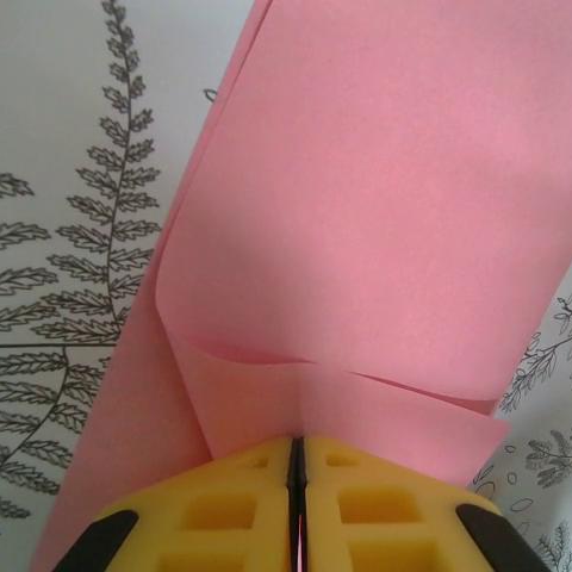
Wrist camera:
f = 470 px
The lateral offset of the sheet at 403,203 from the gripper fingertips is 2.1 cm to the right.
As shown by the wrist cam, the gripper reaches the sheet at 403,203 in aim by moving up.
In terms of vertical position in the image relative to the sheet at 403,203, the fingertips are further down.
